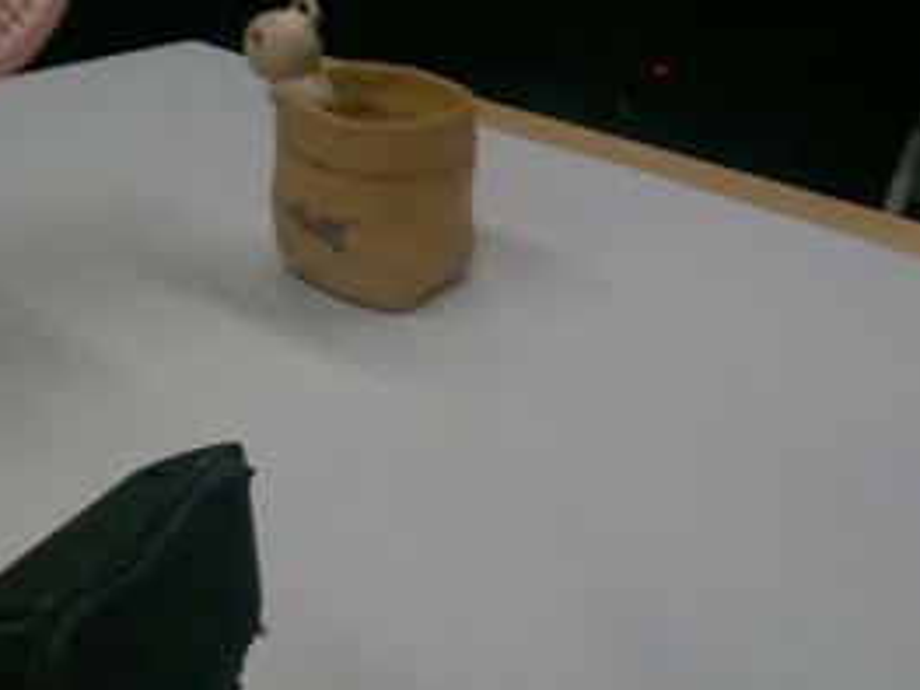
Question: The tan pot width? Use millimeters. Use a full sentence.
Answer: The width of the tan pot is 77 mm.

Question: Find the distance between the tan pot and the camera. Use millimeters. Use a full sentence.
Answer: The estimated depth of the tan pot from the camera is 275 mm.

